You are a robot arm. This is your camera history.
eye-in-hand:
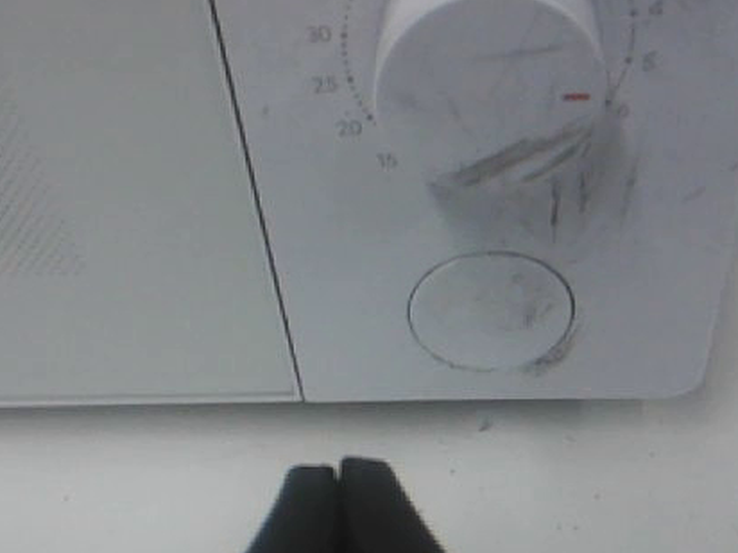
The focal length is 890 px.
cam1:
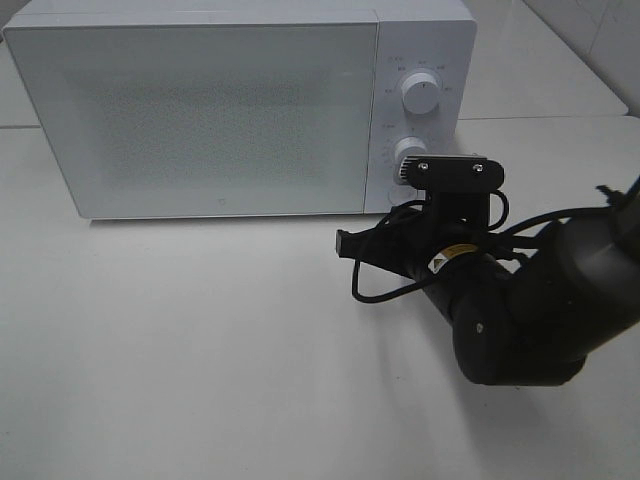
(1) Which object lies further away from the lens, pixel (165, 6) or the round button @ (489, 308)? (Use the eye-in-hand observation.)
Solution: I'd go with the round button @ (489, 308).
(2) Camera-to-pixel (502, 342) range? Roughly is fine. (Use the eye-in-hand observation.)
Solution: Around 20 centimeters.
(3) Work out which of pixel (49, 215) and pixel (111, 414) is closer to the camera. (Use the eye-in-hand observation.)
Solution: Pixel (49, 215), I think.
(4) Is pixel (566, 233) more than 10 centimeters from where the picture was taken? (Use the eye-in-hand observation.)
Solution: Yes.
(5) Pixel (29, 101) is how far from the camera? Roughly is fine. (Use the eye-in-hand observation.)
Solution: Its depth is about 18 centimeters.
